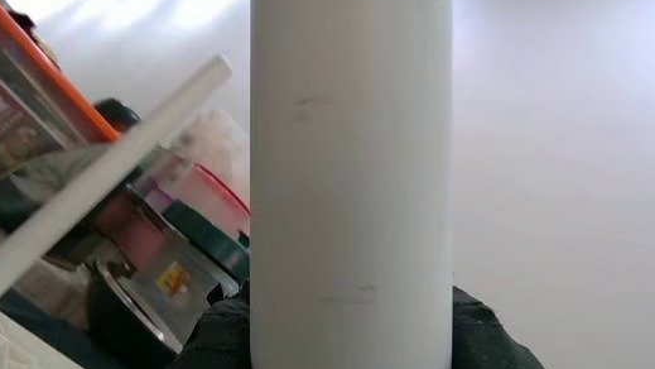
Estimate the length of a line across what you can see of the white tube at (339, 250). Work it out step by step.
Actual size ≈ 2.6 cm
Opposite edges: (253, 250), (449, 250)
Size in pixels = 449 − 253 = 196 px
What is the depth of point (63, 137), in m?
0.970
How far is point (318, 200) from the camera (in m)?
0.062
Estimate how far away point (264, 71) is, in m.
0.067
